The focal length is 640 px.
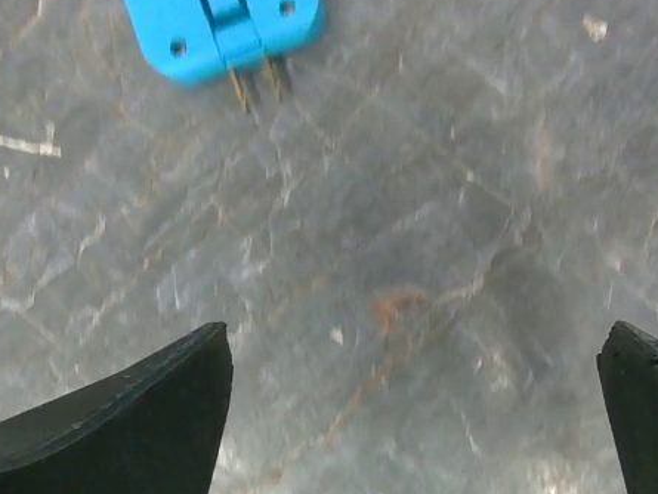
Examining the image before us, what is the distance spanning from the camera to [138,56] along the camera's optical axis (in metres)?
0.250

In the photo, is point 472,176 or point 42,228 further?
point 42,228

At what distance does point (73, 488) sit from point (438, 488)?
0.506ft

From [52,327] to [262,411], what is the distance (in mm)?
82

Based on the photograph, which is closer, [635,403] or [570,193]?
[635,403]

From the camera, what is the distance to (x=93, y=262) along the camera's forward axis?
24.4 centimetres

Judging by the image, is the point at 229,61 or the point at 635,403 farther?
the point at 229,61

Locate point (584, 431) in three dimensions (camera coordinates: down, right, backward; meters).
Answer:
(0.063, 0.088, -0.207)

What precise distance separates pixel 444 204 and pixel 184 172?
0.311ft

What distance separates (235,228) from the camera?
23.6cm

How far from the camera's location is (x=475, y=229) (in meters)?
0.221

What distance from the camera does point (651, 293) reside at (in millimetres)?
208

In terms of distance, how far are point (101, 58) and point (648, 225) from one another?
0.208 m

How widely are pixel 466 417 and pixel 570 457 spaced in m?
0.038

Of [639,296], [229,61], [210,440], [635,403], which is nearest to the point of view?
[635,403]

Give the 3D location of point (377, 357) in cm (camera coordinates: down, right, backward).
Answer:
(3.8, 1.8, -22.2)

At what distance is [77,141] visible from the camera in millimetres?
250

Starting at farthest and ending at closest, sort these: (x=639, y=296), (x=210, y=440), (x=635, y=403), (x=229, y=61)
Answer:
(x=229, y=61) > (x=639, y=296) > (x=210, y=440) > (x=635, y=403)

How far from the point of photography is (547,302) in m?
0.214

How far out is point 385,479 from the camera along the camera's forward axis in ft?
0.713

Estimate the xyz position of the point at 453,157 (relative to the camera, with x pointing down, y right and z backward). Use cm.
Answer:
(-3.2, 4.5, -22.5)

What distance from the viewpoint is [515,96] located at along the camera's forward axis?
0.224m

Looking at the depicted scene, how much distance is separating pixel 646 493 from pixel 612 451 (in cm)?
10.4
